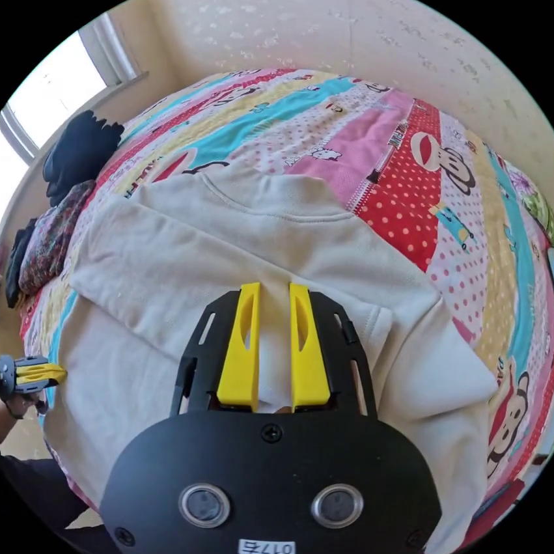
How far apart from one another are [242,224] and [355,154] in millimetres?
258

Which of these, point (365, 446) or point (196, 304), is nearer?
point (365, 446)

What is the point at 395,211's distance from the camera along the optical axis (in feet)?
0.691

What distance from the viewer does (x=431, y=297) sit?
0.141 meters

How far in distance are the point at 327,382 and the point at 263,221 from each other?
0.165 metres

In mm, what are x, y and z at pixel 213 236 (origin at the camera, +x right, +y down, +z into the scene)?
(-71, -46, 197)

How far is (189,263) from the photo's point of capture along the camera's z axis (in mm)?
182

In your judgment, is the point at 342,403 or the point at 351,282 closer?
the point at 342,403

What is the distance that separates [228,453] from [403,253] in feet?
0.790

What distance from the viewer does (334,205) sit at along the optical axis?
0.193m

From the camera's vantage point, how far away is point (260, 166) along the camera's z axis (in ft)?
0.883

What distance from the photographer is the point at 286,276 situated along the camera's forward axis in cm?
17.3

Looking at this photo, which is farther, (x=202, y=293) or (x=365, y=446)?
(x=202, y=293)

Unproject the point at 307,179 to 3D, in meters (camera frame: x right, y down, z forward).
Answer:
(0.036, -0.116, 0.198)

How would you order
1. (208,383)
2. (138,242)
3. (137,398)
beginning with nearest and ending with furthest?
(208,383) < (137,398) < (138,242)

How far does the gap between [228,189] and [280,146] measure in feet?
0.542

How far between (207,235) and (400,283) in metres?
0.209

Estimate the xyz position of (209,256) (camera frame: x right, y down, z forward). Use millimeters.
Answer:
(-71, -22, 184)

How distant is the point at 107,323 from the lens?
0.175 metres

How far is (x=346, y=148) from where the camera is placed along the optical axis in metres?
0.285

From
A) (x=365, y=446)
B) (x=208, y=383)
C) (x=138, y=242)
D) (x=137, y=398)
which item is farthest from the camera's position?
(x=138, y=242)

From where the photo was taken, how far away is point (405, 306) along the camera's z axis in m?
0.148

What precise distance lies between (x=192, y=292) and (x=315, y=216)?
15.2 centimetres
